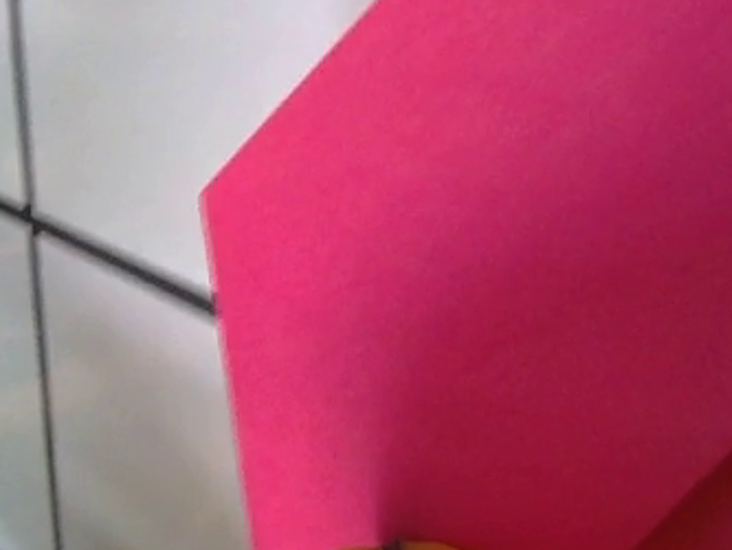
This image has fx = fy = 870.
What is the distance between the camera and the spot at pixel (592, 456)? I'd say 7.0 cm.
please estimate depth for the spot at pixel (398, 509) Maybe 8.8 cm.
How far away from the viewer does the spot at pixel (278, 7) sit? 10.9 cm.
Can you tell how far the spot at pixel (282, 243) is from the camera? Somewhere near 9.0 cm.
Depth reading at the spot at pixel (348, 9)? The depth is 10.0 cm.
